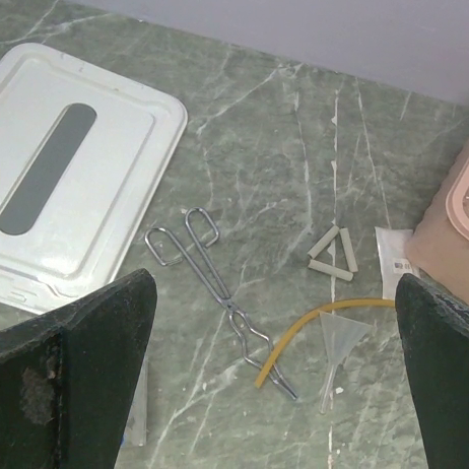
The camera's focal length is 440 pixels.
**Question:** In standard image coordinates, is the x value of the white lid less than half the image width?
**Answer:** yes

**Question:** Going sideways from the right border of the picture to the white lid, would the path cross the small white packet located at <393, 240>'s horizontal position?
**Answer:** yes

